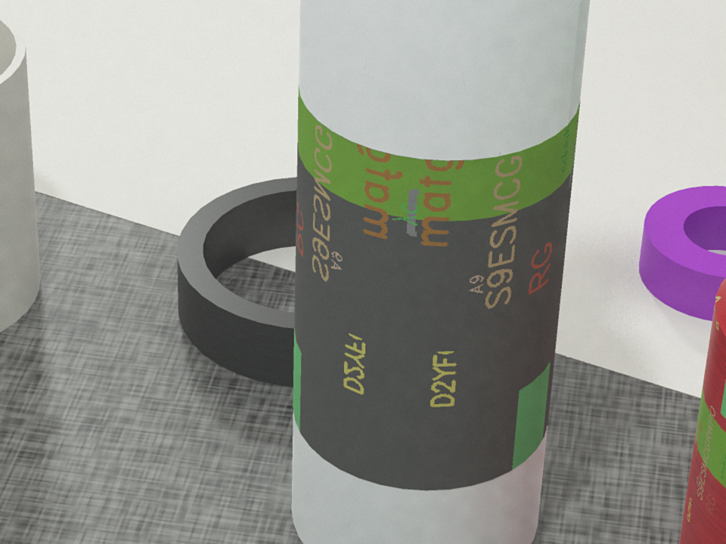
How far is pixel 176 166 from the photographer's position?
84.0 centimetres

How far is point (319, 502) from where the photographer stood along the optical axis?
0.647 meters

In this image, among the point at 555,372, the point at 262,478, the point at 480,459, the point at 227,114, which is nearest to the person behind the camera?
the point at 480,459

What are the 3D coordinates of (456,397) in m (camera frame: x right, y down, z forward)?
(0.026, 0.035, 0.608)

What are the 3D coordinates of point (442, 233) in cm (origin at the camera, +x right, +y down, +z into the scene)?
(2.1, -1.0, 57.6)

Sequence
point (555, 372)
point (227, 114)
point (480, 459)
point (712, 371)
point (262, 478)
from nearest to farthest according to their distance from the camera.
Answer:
point (712, 371)
point (480, 459)
point (262, 478)
point (555, 372)
point (227, 114)

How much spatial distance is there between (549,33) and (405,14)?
0.038 meters

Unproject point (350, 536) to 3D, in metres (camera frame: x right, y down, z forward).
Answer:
(-0.004, 0.077, 0.643)

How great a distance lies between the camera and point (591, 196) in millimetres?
832

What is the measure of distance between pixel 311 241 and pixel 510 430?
8.0 centimetres

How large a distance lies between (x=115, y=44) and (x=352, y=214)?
36.0 cm

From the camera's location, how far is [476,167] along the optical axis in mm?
566

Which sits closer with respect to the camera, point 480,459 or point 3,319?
point 480,459

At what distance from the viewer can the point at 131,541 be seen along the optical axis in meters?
0.664

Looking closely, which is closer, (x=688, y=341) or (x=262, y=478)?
(x=262, y=478)

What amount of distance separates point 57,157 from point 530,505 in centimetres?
27.6

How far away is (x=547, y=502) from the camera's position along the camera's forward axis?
2.246 feet

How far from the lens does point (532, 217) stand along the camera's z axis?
584 mm

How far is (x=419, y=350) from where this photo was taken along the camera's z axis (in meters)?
0.598

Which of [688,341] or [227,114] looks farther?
[227,114]

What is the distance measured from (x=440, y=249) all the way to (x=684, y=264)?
0.204 meters

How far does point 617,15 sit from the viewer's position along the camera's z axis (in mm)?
953

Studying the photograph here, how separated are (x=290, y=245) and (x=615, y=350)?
126 millimetres
